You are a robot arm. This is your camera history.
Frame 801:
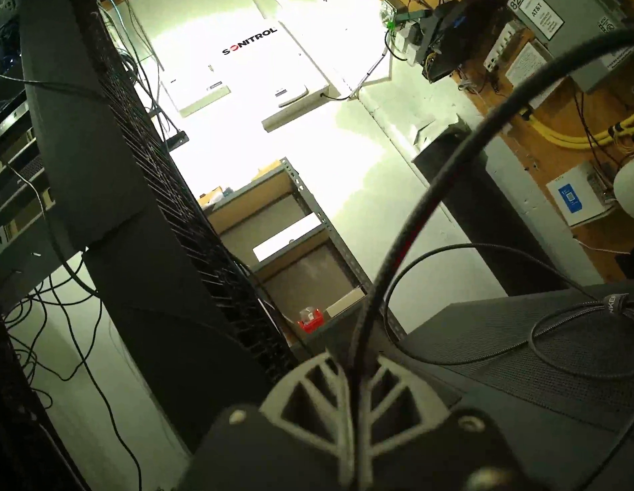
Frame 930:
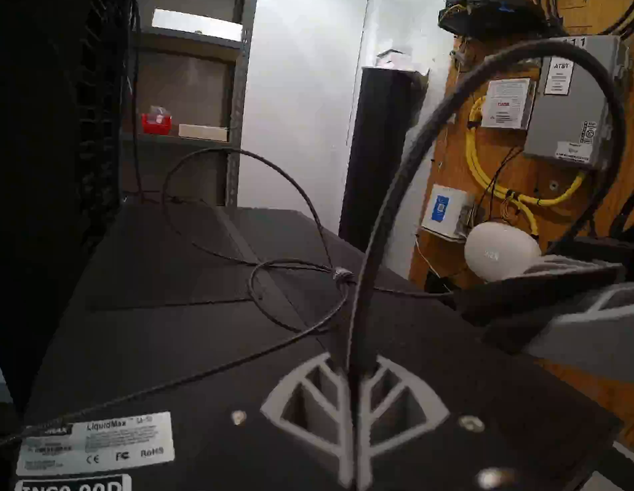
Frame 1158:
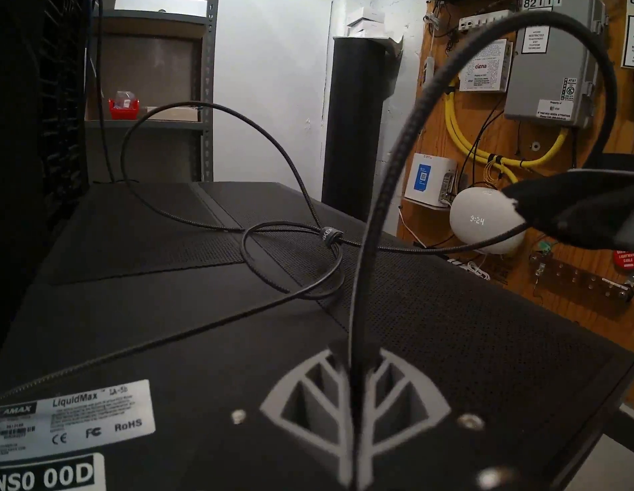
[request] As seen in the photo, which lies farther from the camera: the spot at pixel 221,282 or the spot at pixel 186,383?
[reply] spot at pixel 221,282
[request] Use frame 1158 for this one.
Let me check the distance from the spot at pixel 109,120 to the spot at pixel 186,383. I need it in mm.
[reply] 1275
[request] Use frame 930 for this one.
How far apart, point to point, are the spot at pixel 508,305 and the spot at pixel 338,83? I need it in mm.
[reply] 1857
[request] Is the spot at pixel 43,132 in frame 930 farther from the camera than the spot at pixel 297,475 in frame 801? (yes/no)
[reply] yes
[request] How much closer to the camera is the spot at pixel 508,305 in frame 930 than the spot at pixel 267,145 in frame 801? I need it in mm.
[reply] 1846
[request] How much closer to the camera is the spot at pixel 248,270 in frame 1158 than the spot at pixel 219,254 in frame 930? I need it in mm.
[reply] 122
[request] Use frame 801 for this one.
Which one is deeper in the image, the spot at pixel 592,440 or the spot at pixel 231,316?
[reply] spot at pixel 231,316
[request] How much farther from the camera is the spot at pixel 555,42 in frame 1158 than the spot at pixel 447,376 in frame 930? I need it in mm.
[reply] 517
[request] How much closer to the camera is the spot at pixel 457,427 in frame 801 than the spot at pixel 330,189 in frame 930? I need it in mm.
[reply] 1823
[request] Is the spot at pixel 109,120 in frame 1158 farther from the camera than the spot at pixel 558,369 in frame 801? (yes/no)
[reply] yes
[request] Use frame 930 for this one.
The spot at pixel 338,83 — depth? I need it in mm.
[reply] 1723
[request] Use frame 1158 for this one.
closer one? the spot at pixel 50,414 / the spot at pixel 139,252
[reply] spot at pixel 50,414
